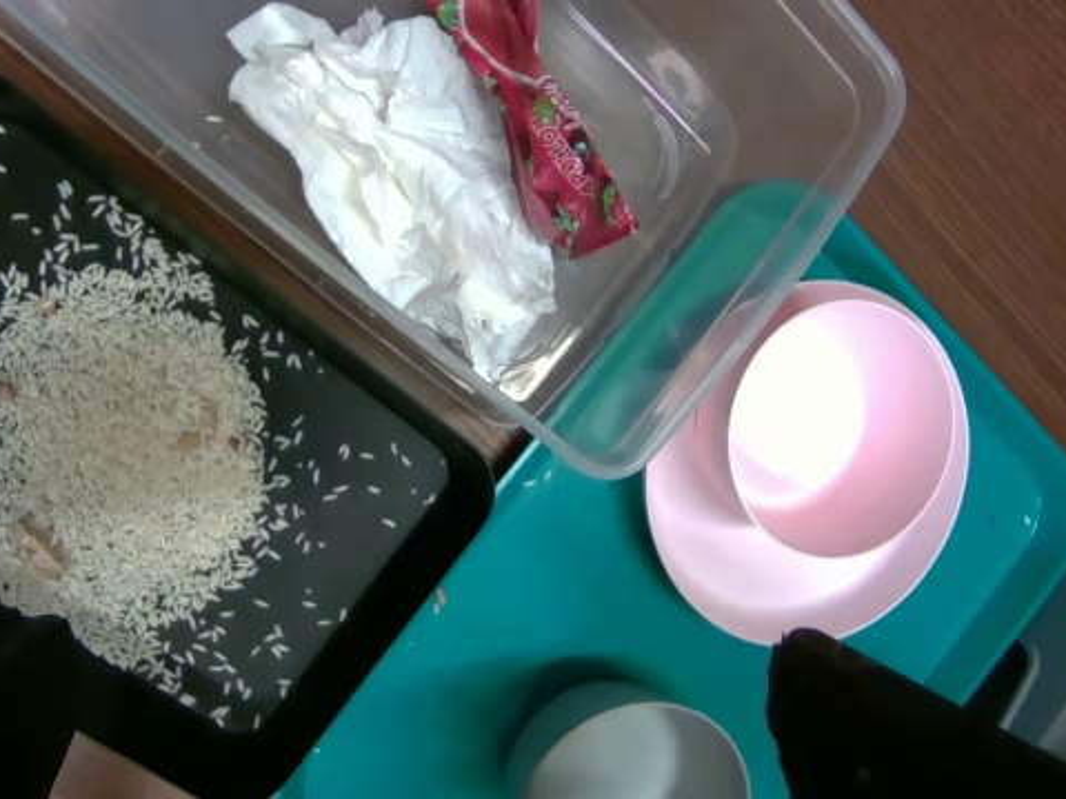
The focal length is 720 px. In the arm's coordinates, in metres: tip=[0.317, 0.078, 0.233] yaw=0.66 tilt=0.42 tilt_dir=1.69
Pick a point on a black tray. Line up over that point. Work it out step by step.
Black tray: pixel (374, 580)
Spot straight below the gripper: (309, 425)
Offset right in the image ≈ 0.030 m
Offset up in the image ≈ -0.075 m
Image right, in the arm's axes = (cos(yaw), sin(yaw)) = (cos(0.66), sin(0.66)) = (0.790, 0.613)
Image up, in the arm's axes = (-sin(yaw), cos(yaw)) = (-0.613, 0.790)
Move = offset right × image right + offset up × image up = 0.030 × (0.790, 0.613) + (-0.075) × (-0.613, 0.790) = (0.070, -0.041) m
New position = tip + move = (0.317, 0.078) + (0.070, -0.041) = (0.387, 0.037) m
Distance to move = √(0.070² + (-0.041)²) = 0.081 m
Already lined up (within 0.02 m)? 0.081 ≥ 0.02, so no
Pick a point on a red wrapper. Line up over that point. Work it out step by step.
Red wrapper: pixel (571, 200)
Spot straight below the gripper: (309, 425)
Offset right in the image ≈ 0.101 m
Offset up in the image ≈ 0.095 m
Image right, in the arm's axes = (cos(yaw), sin(yaw)) = (cos(0.66), sin(0.66)) = (0.790, 0.613)
Image up, in the arm's axes = (-sin(yaw), cos(yaw)) = (-0.613, 0.790)
Move = offset right × image right + offset up × image up = 0.101 × (0.790, 0.613) + 0.095 × (-0.613, 0.790) = (0.022, 0.137) m
New position = tip + move = (0.317, 0.078) + (0.022, 0.137) = (0.339, 0.215) m
Distance to move = √(0.022² + 0.137²) = 0.139 m
Already lined up (within 0.02 m)? 0.139 ≥ 0.02, so no
